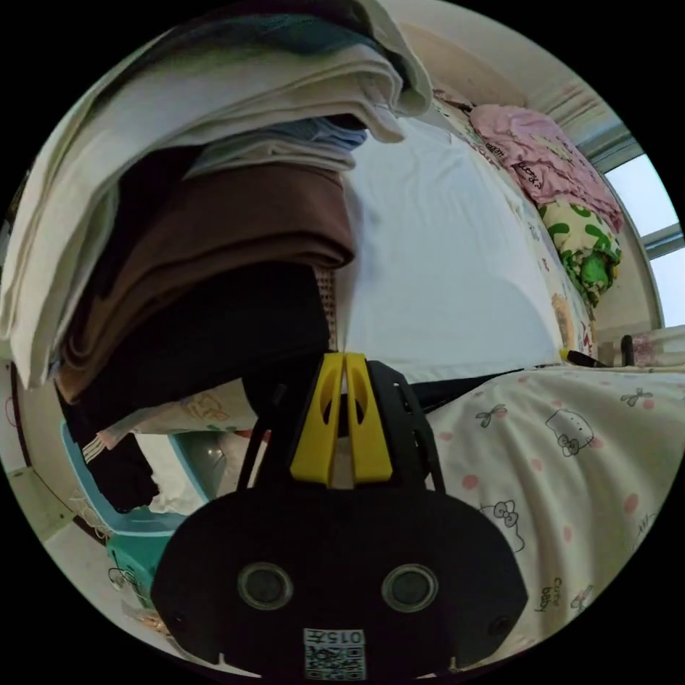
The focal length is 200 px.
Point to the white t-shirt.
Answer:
(443, 263)

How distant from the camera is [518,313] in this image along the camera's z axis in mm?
353

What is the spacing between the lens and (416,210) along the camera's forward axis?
30.5 cm

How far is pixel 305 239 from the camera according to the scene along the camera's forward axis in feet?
0.50

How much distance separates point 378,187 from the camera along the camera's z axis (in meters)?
0.29

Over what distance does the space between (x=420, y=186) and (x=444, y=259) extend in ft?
0.53

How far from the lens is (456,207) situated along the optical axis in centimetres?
33.2

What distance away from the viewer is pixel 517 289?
361 mm

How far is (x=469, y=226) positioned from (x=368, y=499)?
47.7 cm

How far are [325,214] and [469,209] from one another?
38.8 cm

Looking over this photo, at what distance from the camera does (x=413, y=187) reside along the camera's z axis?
309 millimetres

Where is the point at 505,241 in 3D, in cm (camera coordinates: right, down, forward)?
(40.1, -25.5, 37.4)

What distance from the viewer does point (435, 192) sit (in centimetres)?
32.1

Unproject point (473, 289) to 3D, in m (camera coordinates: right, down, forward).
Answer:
(0.237, -0.097, 0.321)

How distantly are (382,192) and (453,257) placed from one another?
0.546ft
